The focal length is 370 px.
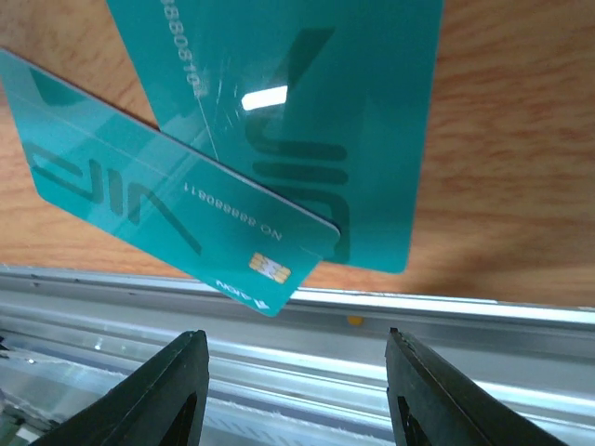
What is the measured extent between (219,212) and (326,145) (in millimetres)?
37

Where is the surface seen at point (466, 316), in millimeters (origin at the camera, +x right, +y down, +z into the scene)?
(56, 31, 118)

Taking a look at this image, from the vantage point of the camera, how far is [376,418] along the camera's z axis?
0.154m

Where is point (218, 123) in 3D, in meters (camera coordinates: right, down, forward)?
(-0.015, -0.019, 0.072)

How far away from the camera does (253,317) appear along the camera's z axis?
0.506ft

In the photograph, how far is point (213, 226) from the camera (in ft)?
0.320

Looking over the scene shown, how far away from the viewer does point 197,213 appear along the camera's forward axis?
0.096 meters

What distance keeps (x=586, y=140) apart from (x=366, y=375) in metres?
0.105

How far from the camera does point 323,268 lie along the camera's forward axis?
0.096 meters

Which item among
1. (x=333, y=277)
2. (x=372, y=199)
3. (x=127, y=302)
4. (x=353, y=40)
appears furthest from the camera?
(x=127, y=302)

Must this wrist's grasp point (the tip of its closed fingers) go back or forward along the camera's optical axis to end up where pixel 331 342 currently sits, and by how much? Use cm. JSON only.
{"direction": "forward", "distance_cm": 4.0}

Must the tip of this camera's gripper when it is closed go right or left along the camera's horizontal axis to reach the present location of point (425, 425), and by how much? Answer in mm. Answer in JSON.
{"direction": "right", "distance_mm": 26}

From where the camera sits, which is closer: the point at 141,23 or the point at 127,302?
the point at 141,23

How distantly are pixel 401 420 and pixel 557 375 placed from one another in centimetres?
5.1

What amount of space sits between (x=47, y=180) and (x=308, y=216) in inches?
3.22

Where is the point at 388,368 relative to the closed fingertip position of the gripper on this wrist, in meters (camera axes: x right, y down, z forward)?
(0.025, 0.006, 0.004)

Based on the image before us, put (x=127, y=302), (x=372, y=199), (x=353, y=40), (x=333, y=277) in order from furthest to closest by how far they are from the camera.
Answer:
(x=127, y=302) → (x=333, y=277) → (x=372, y=199) → (x=353, y=40)

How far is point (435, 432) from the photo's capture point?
6.8cm

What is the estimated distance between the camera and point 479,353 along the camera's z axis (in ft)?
0.368

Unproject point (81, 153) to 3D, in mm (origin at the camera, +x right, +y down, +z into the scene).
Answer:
(-55, -17, 93)

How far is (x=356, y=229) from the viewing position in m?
0.081

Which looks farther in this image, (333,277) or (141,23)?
(333,277)

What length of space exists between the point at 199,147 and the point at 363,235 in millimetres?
41

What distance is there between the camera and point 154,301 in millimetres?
181

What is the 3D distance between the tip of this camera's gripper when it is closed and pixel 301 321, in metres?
0.050

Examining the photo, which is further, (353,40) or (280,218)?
(280,218)
